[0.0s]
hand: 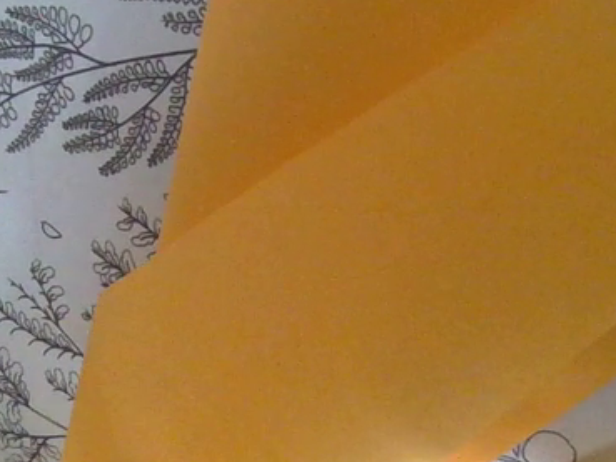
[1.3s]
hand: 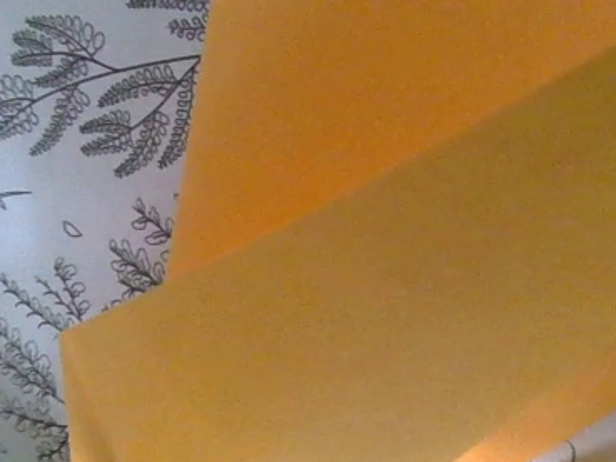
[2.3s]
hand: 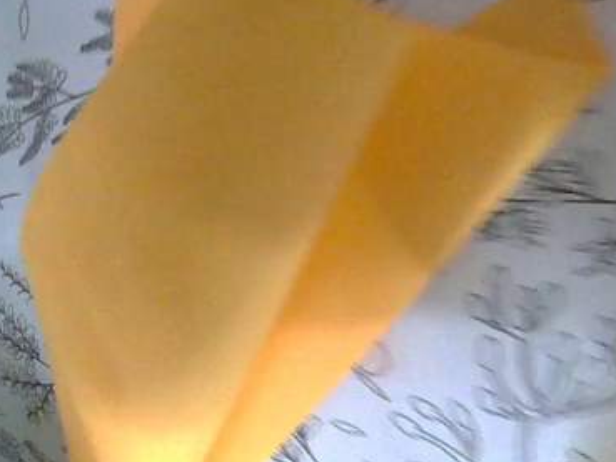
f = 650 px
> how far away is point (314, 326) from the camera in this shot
114 millimetres
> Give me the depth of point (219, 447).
125 millimetres
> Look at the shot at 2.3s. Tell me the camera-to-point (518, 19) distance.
90 millimetres
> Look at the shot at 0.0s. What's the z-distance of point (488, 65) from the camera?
70 millimetres
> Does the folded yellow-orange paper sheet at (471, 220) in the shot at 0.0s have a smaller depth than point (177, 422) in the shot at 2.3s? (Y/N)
Y
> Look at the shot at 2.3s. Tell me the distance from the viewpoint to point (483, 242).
99 millimetres
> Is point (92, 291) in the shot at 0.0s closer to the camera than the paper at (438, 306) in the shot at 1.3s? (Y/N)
N
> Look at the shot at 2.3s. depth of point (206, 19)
101 millimetres
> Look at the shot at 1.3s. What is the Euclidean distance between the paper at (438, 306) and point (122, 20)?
62 millimetres
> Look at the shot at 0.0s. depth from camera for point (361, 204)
78 millimetres
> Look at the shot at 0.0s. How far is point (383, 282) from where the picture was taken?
78 millimetres
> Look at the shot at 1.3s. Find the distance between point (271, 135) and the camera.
88 millimetres
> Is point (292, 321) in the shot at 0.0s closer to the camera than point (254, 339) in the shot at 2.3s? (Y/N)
Y
